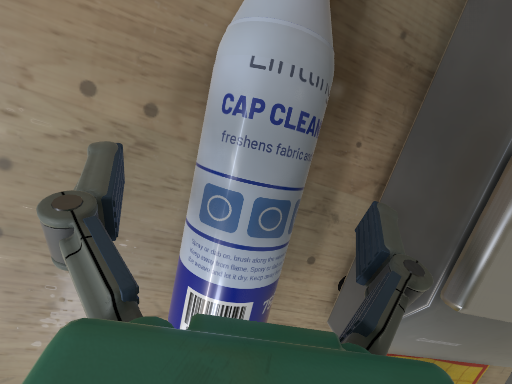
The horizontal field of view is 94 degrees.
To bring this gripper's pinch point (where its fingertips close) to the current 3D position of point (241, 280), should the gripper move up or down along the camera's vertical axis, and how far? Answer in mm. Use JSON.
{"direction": "down", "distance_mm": 48}

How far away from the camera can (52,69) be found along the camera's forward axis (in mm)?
146

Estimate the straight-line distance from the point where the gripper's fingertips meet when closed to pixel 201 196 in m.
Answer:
0.03

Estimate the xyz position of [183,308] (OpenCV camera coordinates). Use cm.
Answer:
(-4.3, 6.8, 14.2)

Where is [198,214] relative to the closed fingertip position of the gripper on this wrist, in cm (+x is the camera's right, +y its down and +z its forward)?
(-2.9, 1.3, 0.5)

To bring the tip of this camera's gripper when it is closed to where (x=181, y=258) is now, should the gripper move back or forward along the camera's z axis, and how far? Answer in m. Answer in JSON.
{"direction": "forward", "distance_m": 0.019}

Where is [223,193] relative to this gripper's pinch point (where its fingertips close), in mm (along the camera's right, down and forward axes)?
(-14, 1, -4)

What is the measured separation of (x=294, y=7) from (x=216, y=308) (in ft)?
0.51

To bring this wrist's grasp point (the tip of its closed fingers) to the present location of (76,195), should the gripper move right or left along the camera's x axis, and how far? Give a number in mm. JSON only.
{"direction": "left", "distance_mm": 55}

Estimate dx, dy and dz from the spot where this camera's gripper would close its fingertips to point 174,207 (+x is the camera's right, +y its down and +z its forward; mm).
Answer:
(-59, 12, 54)

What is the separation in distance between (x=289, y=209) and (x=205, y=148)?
56mm

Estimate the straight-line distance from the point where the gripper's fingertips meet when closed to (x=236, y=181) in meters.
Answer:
0.01

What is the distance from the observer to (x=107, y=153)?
101 millimetres

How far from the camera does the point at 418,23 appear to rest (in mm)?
185

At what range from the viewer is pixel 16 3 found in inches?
5.35

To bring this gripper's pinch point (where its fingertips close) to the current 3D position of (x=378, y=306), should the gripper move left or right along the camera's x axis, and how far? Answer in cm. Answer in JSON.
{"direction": "right", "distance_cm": 3.9}

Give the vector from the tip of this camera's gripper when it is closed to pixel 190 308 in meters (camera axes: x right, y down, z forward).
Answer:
(-0.036, 0.067, 0.011)

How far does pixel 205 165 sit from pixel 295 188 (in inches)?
1.97

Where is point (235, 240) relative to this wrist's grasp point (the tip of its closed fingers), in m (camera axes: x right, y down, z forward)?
(-0.009, 0.026, -0.001)

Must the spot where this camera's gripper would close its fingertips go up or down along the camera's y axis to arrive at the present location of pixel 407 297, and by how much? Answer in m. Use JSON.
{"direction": "down", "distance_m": 0.038}
